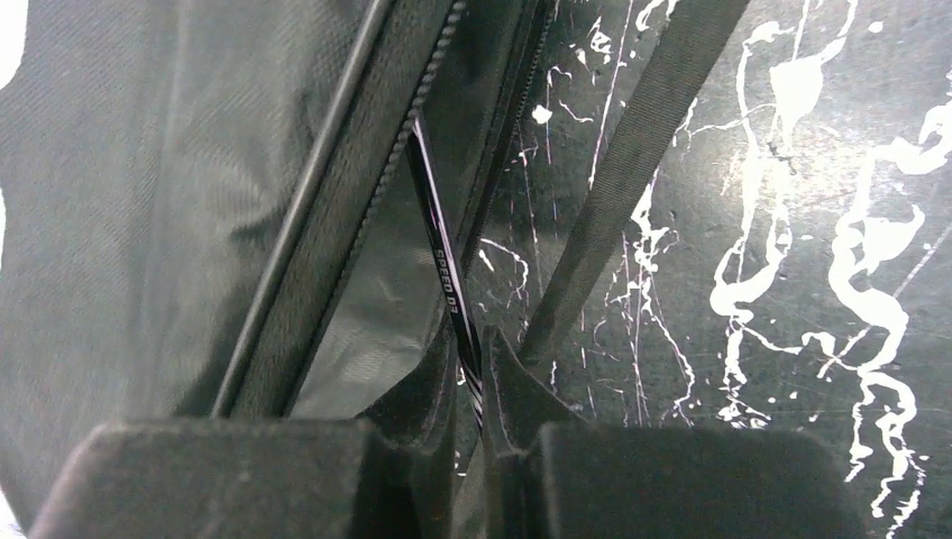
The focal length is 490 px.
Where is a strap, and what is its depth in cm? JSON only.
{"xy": [702, 30], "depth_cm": 14.9}
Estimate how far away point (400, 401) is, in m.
0.087
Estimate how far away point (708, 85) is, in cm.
15.6
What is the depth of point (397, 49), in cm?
7.5
